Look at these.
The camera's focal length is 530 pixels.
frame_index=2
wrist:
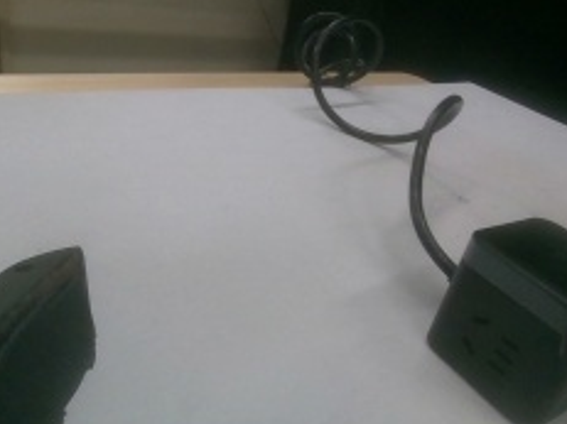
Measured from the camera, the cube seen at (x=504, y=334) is 20.4 cm away.
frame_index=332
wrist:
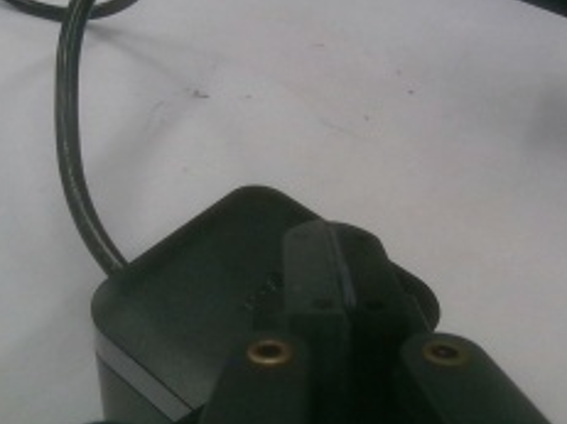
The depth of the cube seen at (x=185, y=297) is 10.8 cm.
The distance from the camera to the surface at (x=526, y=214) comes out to 25.3 cm.
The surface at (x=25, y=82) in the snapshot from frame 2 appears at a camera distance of 45.0 cm.
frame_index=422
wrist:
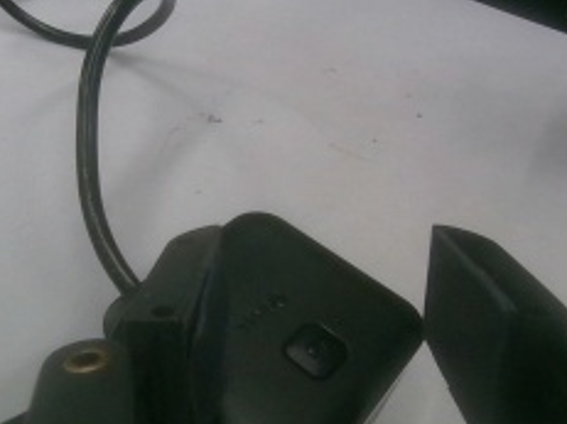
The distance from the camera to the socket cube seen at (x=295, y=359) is 11.4 cm.
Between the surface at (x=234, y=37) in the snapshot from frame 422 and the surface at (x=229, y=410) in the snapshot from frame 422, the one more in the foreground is the surface at (x=229, y=410) in the snapshot from frame 422.
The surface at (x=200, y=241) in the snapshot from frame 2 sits 27.2 cm from the camera.
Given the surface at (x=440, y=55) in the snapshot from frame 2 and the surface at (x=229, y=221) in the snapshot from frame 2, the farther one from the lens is the surface at (x=440, y=55) in the snapshot from frame 2.
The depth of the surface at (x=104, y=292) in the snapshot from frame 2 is 22.3 cm.
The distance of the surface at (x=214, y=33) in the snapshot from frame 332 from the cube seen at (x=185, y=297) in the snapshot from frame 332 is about 24.6 cm.
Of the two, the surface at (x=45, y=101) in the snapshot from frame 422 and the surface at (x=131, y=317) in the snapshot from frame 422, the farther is the surface at (x=45, y=101) in the snapshot from frame 422.
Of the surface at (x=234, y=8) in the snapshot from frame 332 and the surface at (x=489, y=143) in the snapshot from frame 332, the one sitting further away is the surface at (x=234, y=8) in the snapshot from frame 332.
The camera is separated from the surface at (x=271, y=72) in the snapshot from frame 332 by 29.9 cm.
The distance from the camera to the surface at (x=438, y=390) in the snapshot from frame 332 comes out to 6.3 cm.
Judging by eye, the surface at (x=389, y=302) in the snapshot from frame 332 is 8.1 cm from the camera.
